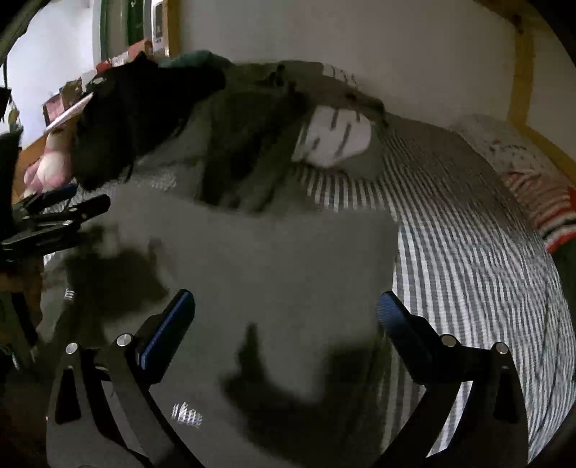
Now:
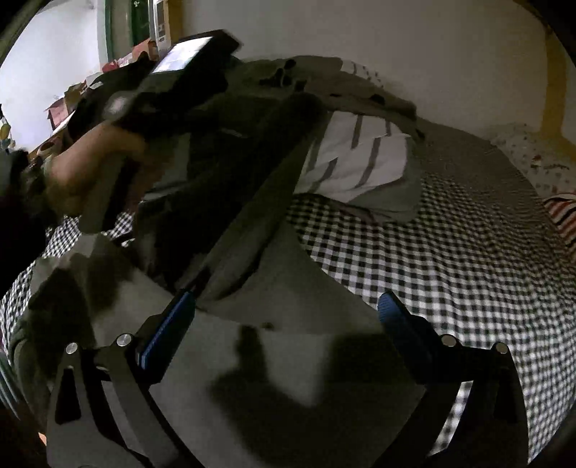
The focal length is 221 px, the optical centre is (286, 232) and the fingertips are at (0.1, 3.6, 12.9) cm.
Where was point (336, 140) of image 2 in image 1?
[319, 124]
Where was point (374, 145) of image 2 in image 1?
[347, 129]
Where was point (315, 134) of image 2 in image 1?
[304, 119]
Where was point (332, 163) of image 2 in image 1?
[317, 141]
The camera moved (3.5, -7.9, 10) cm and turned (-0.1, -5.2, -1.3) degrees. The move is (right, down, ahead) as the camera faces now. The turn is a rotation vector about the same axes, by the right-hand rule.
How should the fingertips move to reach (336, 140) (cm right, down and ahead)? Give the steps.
Match in image 1: (319, 124)
Lens distortion: too large to triangulate
Depth by eye ≈ 28.4 cm
Right of the camera ≈ 7.0 cm
Down from the camera ≈ -12.9 cm
Offset = (right, down, depth) − fingertips = (7.0, -12.9, 28.4) − (0.1, 3.6, 12.9) = (6.9, -16.5, 15.5) cm
Would the fingertips close on that exact spot? no
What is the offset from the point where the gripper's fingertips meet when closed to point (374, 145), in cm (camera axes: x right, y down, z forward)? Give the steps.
Match in image 1: (347, 129)
Lens distortion: too large to triangulate
Depth by eye ≈ 26.6 cm
Right of the camera ≈ 12.1 cm
Down from the camera ≈ -11.9 cm
Offset = (right, down, depth) − fingertips = (12.1, -11.9, 26.6) − (0.1, 3.6, 12.9) = (12.0, -15.5, 13.7) cm
Would the fingertips close on that exact spot? no
